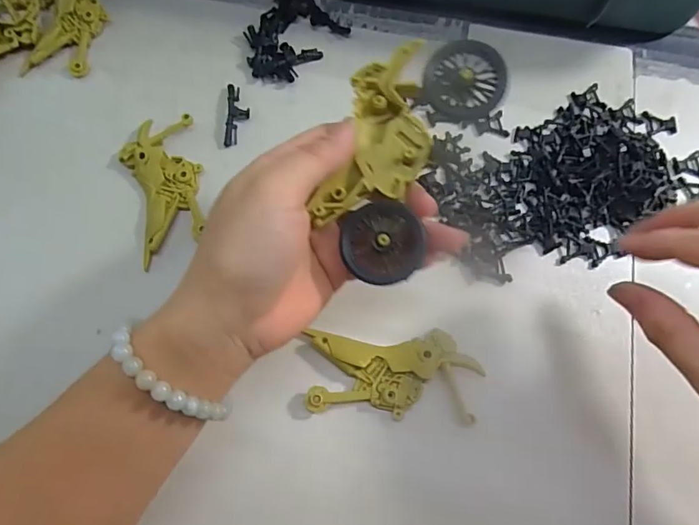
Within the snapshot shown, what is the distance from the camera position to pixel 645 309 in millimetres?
210

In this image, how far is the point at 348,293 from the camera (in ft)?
0.96

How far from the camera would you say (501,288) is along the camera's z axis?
0.28 meters

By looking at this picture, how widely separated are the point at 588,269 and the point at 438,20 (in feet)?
0.70

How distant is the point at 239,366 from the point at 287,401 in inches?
2.93

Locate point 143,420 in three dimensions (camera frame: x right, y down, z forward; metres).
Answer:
(-0.084, 0.064, 0.185)

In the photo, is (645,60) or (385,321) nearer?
(385,321)

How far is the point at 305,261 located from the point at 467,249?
0.398 ft

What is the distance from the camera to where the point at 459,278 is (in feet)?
0.95

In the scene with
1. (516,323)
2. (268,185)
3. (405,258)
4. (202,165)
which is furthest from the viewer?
(202,165)

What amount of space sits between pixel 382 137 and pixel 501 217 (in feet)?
0.39

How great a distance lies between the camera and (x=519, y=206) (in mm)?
302

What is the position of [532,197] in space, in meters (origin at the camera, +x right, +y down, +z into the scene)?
(0.119, -0.042, 0.304)

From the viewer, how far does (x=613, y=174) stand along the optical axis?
301 millimetres

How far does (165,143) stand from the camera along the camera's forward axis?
309mm

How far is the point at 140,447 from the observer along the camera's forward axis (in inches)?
7.49

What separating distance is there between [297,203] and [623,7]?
0.29 meters

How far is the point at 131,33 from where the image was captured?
347 millimetres

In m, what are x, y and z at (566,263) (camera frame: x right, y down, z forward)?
(0.136, 0.000, 0.295)

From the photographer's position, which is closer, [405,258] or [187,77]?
[405,258]

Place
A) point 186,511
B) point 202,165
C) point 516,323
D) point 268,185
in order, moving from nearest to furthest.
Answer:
point 268,185
point 186,511
point 516,323
point 202,165

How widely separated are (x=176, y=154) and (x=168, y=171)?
0.01 m

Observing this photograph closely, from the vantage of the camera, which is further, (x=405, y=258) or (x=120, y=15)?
(x=120, y=15)
